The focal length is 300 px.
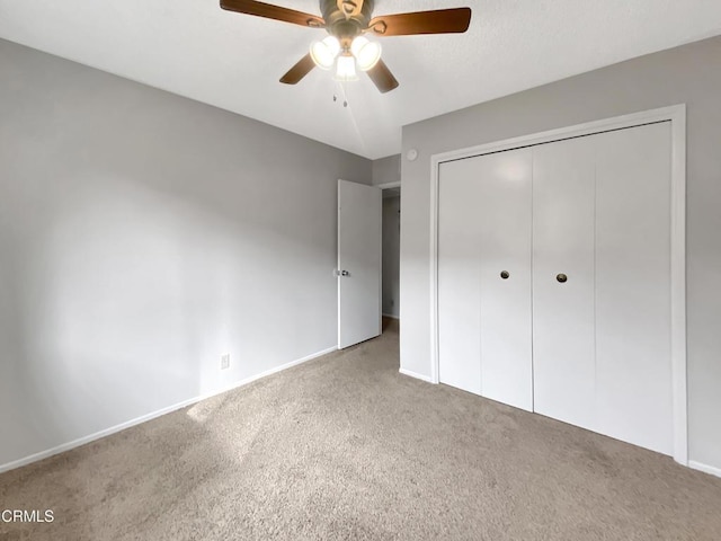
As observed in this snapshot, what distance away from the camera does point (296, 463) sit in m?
1.66

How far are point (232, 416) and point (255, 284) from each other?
3.48 ft

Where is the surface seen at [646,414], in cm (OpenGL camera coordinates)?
(171, -86, -177)

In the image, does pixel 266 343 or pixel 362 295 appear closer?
pixel 266 343

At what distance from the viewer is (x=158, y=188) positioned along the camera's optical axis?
81.7 inches

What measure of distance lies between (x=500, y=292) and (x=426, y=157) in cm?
131

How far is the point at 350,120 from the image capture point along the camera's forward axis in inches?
103

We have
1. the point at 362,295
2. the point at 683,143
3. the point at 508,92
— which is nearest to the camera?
the point at 683,143

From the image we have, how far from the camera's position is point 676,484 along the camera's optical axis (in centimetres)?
151

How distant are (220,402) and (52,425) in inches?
36.0

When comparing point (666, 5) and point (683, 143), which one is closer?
point (666, 5)

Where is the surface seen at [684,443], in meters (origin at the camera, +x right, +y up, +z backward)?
(1.80, -0.96, -1.65)

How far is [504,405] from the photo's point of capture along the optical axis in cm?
228

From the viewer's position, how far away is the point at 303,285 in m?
3.05

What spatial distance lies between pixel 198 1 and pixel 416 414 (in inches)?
105

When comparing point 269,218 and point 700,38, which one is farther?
point 269,218

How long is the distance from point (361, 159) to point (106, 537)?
3.63 metres

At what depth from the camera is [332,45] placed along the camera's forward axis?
1.36 metres

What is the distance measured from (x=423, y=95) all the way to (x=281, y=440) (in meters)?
2.57

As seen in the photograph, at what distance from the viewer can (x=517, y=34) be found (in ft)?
5.11

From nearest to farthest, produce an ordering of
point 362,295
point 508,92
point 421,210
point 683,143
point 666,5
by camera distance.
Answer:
point 666,5
point 683,143
point 508,92
point 421,210
point 362,295

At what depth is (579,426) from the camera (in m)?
1.99

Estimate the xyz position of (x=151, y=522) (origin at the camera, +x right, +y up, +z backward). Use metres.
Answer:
(-0.92, -1.11, -1.31)
